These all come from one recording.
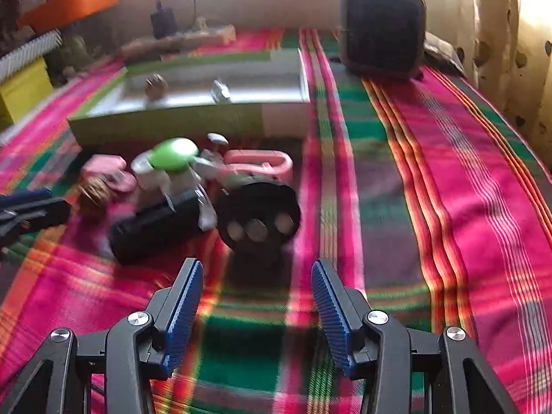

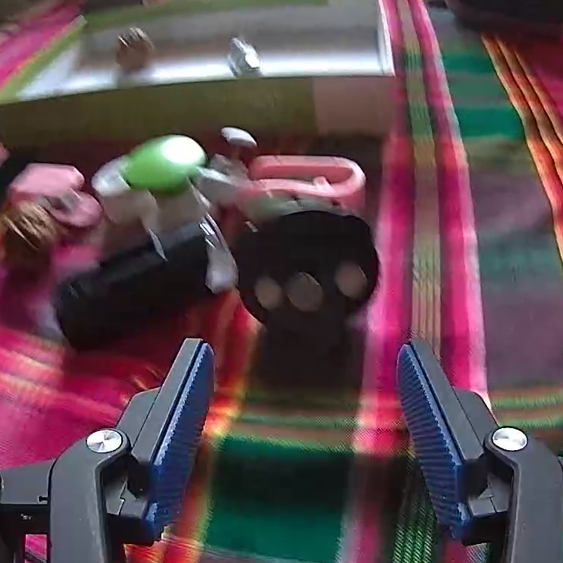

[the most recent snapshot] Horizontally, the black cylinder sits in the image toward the left.
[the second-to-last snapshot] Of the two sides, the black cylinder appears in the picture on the left.
